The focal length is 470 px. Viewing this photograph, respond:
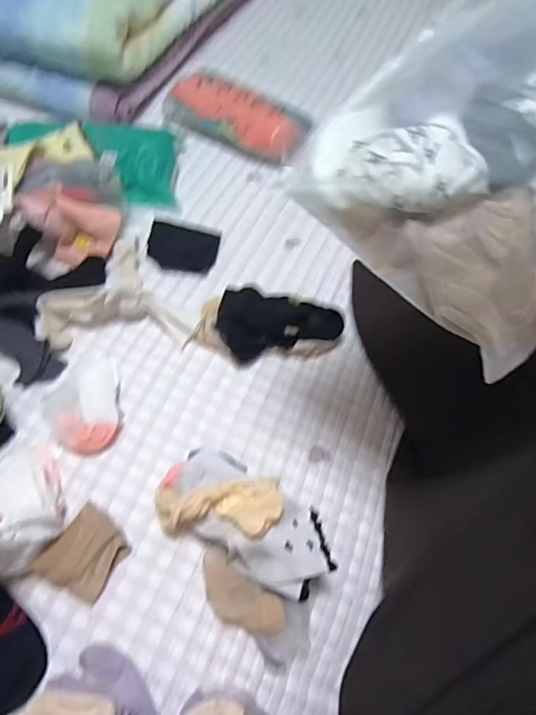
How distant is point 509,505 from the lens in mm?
420

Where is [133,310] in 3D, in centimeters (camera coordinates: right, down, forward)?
(-17.3, -6.1, 60.8)

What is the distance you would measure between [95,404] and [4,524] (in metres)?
0.147

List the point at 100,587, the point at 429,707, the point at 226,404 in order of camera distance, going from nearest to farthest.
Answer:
the point at 429,707, the point at 100,587, the point at 226,404

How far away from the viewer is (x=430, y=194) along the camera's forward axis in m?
0.306

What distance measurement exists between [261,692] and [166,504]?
196mm

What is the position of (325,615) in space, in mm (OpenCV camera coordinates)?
(59, 263, 483)

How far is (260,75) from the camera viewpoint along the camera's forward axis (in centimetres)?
93.0

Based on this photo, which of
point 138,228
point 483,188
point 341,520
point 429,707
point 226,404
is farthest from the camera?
point 138,228

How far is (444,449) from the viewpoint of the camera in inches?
19.20

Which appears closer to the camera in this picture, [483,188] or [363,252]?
[483,188]

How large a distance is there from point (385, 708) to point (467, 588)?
121 millimetres

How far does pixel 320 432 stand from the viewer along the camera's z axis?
22.09 inches

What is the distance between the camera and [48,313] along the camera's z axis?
0.584 meters

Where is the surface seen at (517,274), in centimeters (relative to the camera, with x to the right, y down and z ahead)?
(16.1, -5.4, 30.6)

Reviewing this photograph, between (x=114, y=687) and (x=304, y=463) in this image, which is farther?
(x=304, y=463)

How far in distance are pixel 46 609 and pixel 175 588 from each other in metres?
0.122

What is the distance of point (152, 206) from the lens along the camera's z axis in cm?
73.0

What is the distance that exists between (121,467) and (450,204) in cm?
42.3

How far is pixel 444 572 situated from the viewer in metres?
0.431

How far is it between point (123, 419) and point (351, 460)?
27.1 cm

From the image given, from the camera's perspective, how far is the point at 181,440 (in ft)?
1.796
